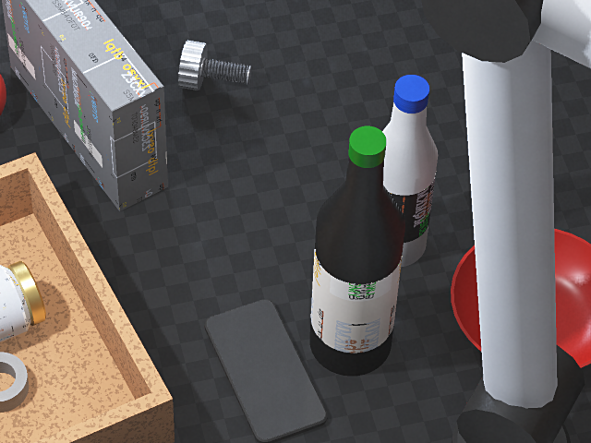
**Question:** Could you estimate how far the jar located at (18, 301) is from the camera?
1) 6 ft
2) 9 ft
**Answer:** 1) 6 ft

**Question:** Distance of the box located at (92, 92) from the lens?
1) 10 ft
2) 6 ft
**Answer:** 2) 6 ft

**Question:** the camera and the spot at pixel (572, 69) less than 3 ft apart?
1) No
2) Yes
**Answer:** 1) No

